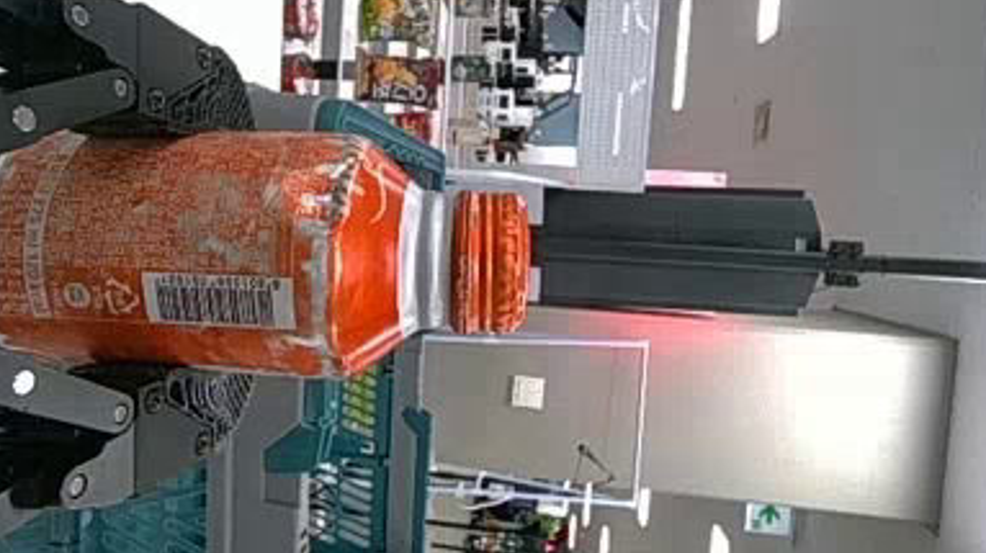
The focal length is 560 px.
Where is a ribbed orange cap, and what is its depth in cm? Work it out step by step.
Location: (490, 232)
Opposite edges: (490, 194), (490, 330)
Apparent span = 330 - 194 = 136 px
Actual span ≈ 3.6 cm
Distance from the camera = focal length · actual span / apparent span = 560 · 3.6 / 136 = 14.8 cm
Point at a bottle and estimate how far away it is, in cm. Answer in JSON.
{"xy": [230, 250], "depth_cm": 12.4}
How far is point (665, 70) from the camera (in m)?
5.924
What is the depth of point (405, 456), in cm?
56.5
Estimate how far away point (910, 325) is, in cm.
228.7
